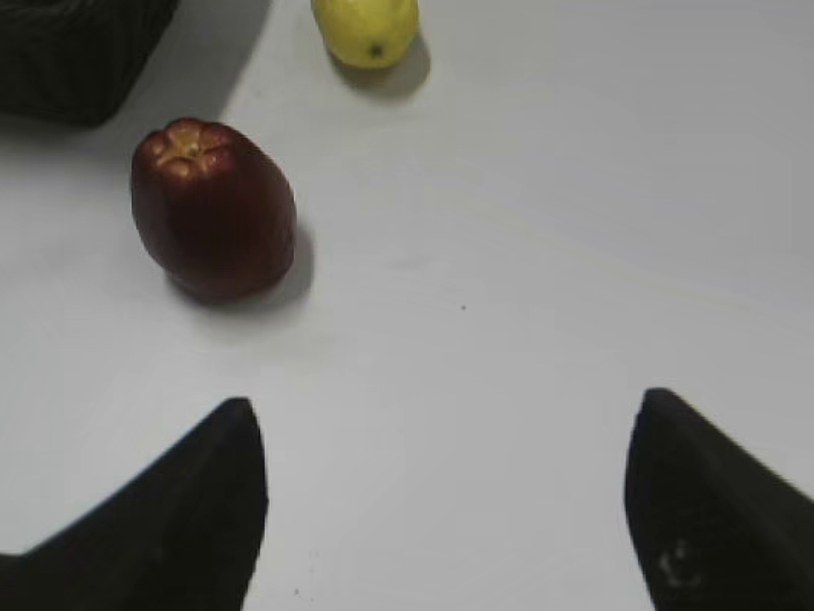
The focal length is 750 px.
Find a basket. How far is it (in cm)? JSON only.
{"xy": [63, 32], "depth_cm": 36.5}
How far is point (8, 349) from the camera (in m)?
0.365
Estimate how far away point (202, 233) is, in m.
0.332
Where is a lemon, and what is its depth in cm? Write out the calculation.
Pixel: (366, 6)
Edges: (315, 14), (418, 14)
Size in pixels = 418 - 315 = 103 px
Actual size ~ 6.0 cm
Depth = focal length * actual size / size in pixels = 750 * 6.0 / 103 = 43.7 cm
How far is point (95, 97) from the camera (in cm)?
41.7
